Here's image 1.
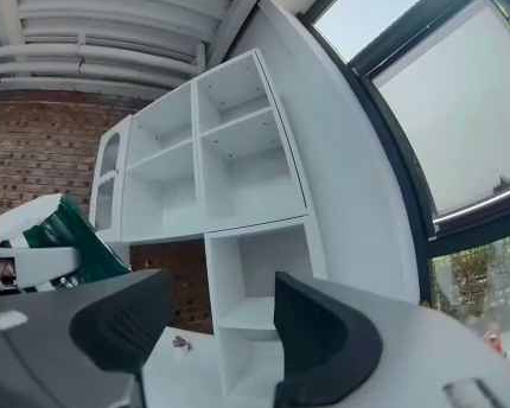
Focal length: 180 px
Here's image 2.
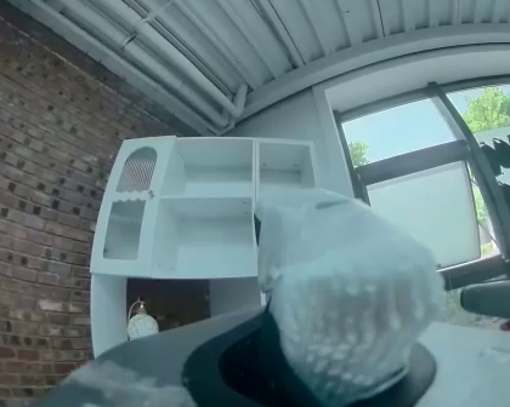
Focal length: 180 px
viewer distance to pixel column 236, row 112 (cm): 142.4
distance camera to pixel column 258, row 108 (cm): 158.7
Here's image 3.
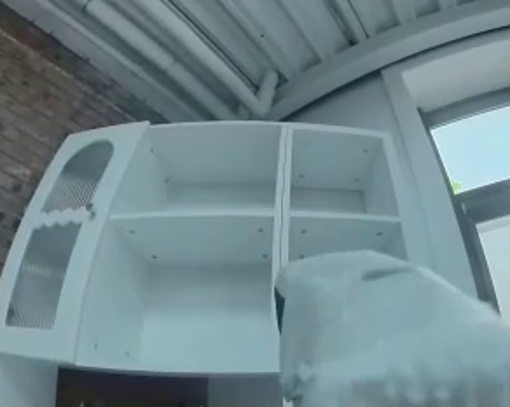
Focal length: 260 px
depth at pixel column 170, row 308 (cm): 70.7
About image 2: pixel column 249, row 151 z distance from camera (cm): 95.8
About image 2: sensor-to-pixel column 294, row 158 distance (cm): 98.2
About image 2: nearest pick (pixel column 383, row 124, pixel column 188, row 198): pixel column 188, row 198
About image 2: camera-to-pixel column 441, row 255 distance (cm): 77.6
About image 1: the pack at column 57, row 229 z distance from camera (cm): 11.4
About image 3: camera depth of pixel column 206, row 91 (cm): 138.4
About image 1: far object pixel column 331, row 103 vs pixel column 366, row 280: pixel column 331, row 103
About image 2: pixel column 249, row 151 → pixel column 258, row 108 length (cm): 86.8
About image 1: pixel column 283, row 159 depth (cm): 69.8
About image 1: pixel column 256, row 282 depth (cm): 64.6
